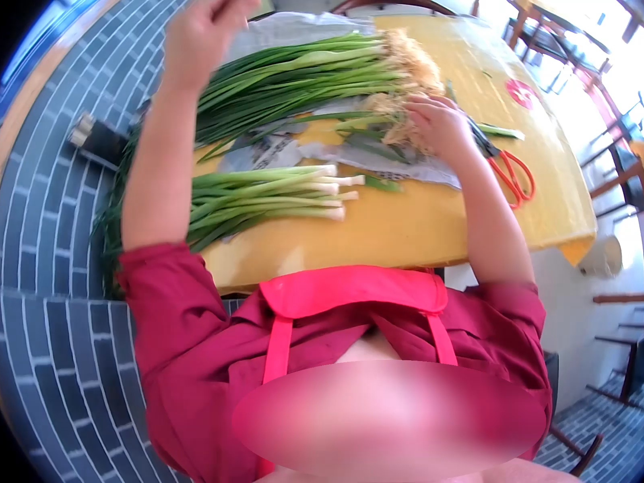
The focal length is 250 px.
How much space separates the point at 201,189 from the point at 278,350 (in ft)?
1.051

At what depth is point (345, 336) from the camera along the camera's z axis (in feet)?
0.709

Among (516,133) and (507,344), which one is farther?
(516,133)

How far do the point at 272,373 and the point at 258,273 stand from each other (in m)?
0.342

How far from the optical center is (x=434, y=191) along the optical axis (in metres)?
0.355

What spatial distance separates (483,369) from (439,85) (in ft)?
1.520

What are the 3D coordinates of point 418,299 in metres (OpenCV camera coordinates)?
(0.104, 0.063, 0.248)

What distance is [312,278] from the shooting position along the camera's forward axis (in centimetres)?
28.5

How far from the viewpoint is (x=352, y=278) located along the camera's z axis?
0.280 metres

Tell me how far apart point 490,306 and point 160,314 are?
1.218 feet

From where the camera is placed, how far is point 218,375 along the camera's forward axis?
0.163m

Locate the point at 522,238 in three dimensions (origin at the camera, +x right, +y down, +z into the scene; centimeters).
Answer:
(27.4, -0.5, 25.7)

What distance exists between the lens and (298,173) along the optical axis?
14.10 inches

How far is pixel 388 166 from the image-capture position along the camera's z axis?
0.370 metres

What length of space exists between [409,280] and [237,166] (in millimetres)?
368

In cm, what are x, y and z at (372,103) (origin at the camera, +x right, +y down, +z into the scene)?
(8.5, -24.6, 38.6)

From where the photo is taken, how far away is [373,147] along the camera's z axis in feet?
1.285

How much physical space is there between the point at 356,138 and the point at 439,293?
0.287 m

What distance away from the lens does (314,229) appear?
41.9 cm

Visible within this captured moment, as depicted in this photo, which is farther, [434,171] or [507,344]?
[434,171]
